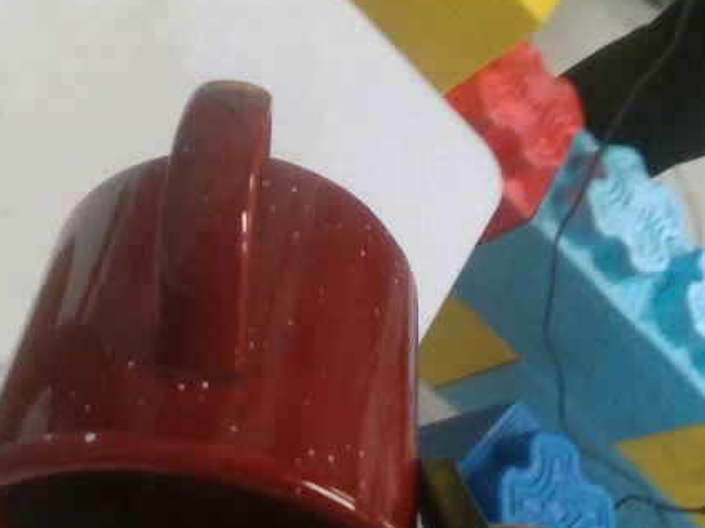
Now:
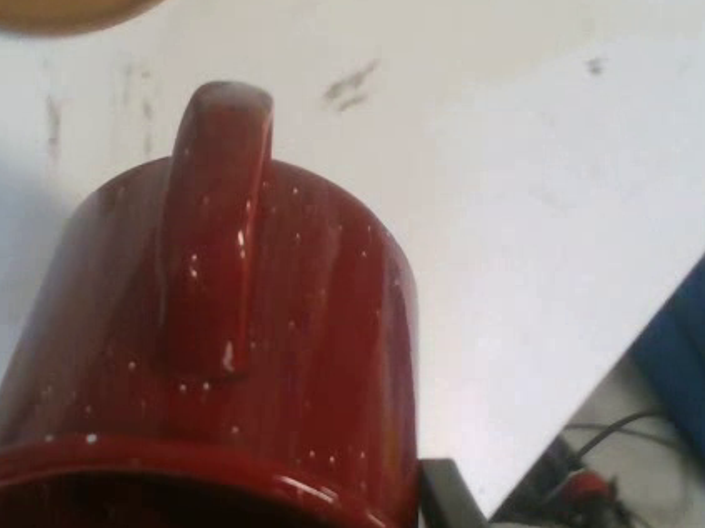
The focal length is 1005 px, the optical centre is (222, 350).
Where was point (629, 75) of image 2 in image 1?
hidden
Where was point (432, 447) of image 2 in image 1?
out of view
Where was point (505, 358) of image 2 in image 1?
out of view
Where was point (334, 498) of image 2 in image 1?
moved
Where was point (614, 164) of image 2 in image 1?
hidden
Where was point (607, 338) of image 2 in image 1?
out of view
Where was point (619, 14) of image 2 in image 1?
hidden
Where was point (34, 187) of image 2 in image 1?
out of view
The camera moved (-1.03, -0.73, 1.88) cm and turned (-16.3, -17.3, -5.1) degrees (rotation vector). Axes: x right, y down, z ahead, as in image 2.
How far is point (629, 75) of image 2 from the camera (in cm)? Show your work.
Same point in image 1: hidden, so can't triangulate
Depth by eye ~ 40.3 cm
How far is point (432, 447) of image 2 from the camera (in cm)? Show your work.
Same point in image 1: out of view, so can't triangulate
Depth by eye ~ 39.0 cm
